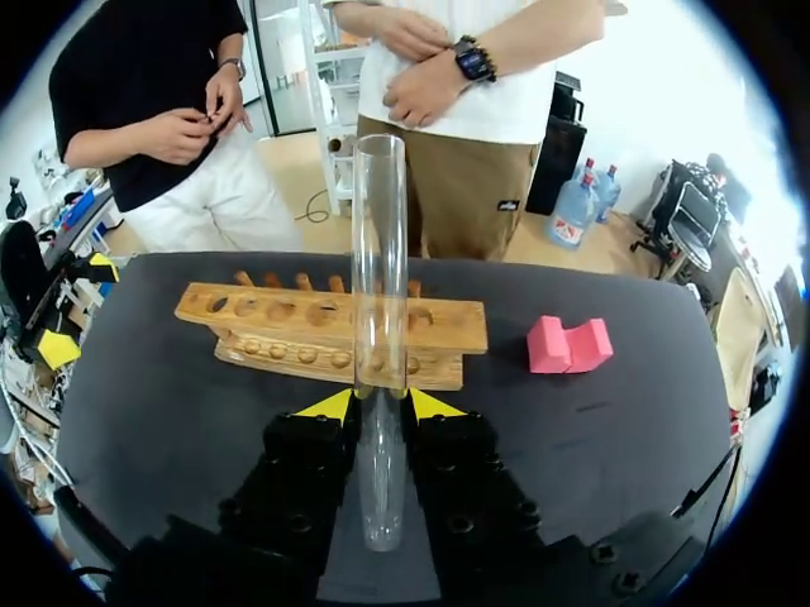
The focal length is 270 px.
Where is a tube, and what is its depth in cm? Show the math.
Location: (381, 199)
Edges: (355, 343), (405, 343)
Size in the image = 405 - 355 = 50 px
True size: about 2.0 cm
Depth = focal length * true size / size in the image = 270 * 2.0 / 50 = 10.8 cm
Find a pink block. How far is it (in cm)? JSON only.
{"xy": [549, 353], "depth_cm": 19.4}
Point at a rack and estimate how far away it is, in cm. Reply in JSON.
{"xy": [338, 70], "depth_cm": 118.3}
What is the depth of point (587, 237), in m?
1.398
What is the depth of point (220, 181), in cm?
47.7
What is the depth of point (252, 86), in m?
2.272
